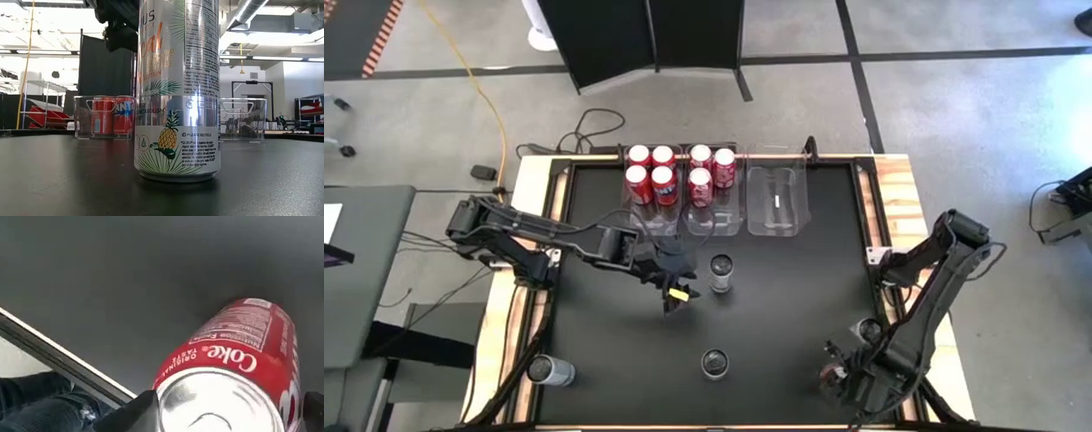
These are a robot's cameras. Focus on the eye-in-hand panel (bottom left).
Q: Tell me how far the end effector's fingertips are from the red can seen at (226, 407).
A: 0.9 cm
